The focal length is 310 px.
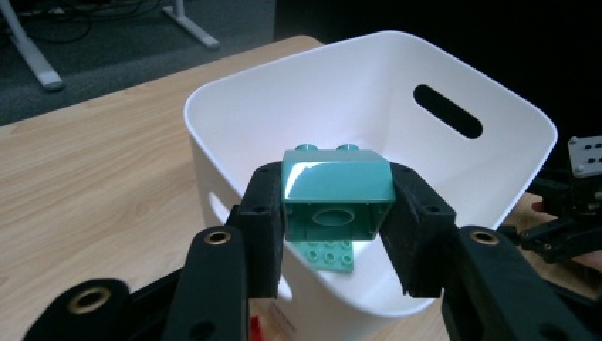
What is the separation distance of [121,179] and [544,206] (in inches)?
18.32

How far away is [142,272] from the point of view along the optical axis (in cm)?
26.0

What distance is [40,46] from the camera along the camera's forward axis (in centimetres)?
138.6

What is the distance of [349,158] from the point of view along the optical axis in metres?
0.098

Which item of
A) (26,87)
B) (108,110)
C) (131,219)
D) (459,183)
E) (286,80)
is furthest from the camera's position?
(26,87)

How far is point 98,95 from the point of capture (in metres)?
1.256

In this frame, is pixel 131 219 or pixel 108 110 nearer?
pixel 131 219

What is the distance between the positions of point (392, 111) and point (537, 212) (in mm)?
230

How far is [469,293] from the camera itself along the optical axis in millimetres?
61

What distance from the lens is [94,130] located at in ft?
1.133

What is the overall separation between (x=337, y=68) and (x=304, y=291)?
0.213 meters

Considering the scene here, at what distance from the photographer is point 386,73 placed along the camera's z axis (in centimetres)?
33.8

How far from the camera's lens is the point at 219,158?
25.3 cm

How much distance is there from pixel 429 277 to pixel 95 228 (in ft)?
0.968

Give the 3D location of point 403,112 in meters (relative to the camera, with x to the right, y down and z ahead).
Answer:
(0.118, -0.067, 0.355)

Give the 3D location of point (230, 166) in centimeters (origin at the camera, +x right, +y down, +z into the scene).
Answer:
(-6.2, -0.4, 27.2)

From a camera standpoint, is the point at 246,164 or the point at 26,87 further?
the point at 26,87
